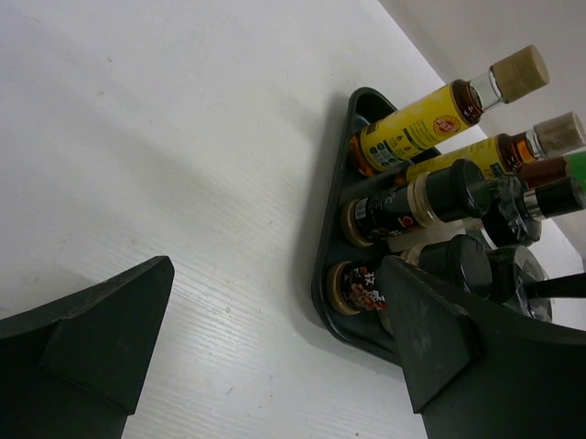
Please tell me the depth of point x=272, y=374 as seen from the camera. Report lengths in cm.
22.3

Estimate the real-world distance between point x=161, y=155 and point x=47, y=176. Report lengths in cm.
6.1

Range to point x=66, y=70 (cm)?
19.1

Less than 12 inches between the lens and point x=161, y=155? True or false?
True.

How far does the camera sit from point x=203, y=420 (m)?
0.190

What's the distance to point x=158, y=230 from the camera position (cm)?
20.1

